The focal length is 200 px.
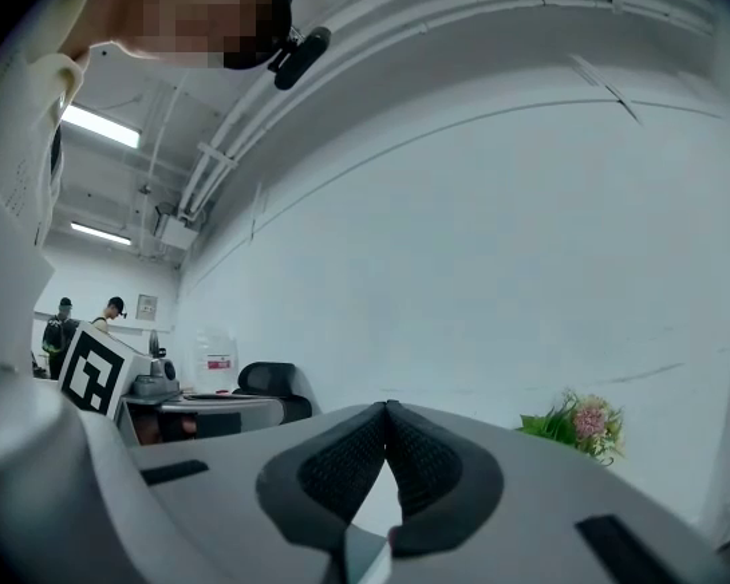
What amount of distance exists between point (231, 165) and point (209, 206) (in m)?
1.911

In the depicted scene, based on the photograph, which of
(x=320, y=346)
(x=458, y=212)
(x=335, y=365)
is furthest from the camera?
(x=320, y=346)

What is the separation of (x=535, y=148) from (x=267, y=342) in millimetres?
1540

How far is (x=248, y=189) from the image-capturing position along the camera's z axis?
6.563 ft

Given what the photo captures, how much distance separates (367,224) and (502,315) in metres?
0.631

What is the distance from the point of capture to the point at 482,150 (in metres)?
0.608

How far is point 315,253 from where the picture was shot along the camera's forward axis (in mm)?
1006

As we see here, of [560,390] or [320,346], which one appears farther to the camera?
[320,346]

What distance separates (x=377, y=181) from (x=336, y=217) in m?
0.259

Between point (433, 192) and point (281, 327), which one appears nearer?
point (433, 192)

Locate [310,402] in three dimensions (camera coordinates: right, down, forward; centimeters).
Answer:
(-25.4, 48.8, 82.8)

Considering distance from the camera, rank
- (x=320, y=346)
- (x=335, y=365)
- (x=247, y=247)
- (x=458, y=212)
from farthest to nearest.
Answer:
(x=247, y=247) → (x=320, y=346) → (x=335, y=365) → (x=458, y=212)

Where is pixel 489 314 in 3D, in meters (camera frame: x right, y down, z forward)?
(0.353, 0.061, 0.509)

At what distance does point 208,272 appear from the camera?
223.0 centimetres

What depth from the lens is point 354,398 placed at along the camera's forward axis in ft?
2.316

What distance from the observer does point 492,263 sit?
531mm

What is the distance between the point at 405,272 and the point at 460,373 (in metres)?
0.377

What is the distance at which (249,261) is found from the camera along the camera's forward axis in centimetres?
146.6

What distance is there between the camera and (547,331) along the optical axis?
15.96 inches

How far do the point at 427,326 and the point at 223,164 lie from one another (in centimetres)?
205.1

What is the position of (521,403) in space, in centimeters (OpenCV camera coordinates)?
(41.4, 30.0, 40.0)

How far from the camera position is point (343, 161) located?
107.6cm

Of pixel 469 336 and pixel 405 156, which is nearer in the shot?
pixel 469 336
